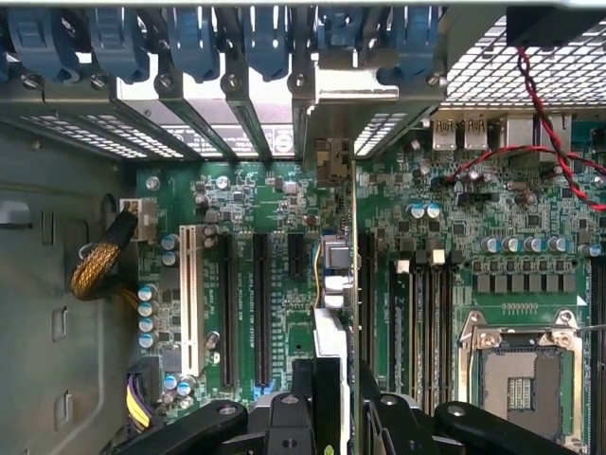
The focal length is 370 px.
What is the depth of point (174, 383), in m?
0.217
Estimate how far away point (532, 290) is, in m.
0.219
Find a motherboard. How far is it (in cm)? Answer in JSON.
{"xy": [276, 190], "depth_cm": 22.3}
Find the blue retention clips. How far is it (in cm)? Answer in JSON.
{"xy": [190, 39], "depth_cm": 9.8}
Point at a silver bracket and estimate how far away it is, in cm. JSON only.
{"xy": [346, 90], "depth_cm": 11.2}
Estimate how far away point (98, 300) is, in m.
0.195
